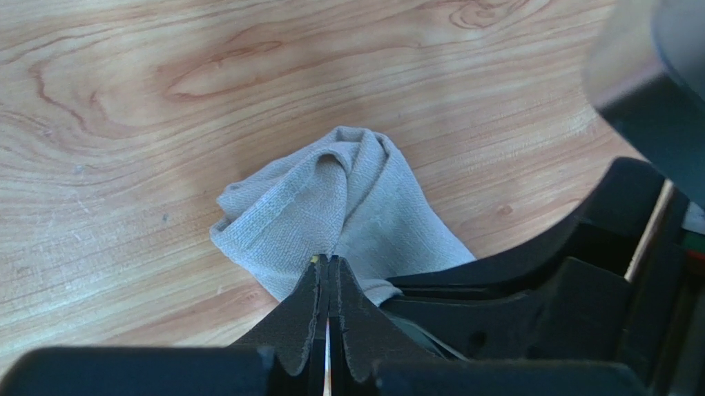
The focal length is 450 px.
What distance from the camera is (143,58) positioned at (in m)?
0.163

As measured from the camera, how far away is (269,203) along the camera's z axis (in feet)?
0.499

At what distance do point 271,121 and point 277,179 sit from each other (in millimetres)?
36

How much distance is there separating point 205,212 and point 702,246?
15.6 centimetres

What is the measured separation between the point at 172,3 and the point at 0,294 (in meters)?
0.125

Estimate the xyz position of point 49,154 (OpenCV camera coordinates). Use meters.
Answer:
(-0.109, -0.016, 0.156)

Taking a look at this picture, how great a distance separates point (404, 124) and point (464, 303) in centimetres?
9.7

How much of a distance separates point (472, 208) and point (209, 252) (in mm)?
128

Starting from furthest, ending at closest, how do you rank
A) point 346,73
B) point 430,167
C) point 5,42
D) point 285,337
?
point 430,167 → point 346,73 → point 5,42 → point 285,337

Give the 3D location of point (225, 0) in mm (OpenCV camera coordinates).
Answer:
(-49, -75, 170)

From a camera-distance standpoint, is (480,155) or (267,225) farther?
(480,155)

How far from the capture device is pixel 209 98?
0.174 meters

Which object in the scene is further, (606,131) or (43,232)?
(606,131)

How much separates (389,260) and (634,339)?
0.365 feet

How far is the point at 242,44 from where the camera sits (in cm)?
17.5

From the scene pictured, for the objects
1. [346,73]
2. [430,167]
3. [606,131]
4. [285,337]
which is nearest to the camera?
[285,337]

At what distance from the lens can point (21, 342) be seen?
0.529 ft

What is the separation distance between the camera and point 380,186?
0.567 ft

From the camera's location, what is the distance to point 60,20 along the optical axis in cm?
15.2

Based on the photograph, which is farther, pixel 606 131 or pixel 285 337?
pixel 606 131

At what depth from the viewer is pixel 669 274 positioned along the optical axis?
0.080 metres

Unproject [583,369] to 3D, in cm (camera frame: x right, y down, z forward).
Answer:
(1.7, 1.3, 3.3)

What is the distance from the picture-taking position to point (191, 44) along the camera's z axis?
0.168 metres
